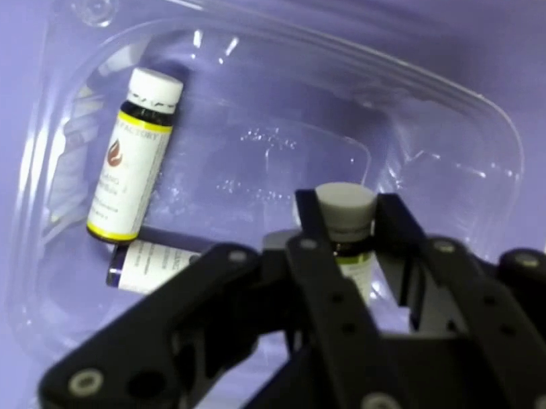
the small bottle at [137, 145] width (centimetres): 2
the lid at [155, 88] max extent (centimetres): 2
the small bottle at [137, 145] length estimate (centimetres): 8
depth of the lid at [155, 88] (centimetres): 21
